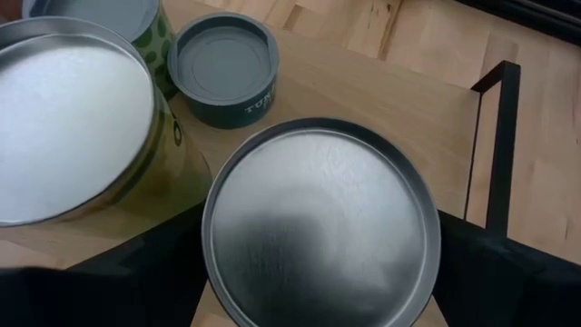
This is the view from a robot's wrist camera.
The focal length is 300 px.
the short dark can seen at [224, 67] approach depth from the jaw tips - 9.4 centimeters.
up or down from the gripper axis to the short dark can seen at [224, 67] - Up.
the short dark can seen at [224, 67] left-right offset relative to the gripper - Left by 5.2 centimeters.
